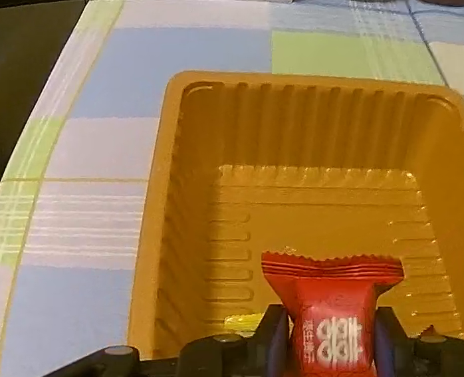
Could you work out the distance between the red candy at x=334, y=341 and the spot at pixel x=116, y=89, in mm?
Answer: around 354 millimetres
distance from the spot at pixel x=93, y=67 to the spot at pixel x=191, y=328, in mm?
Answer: around 297 millimetres
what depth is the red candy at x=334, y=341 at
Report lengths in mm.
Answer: around 131 millimetres
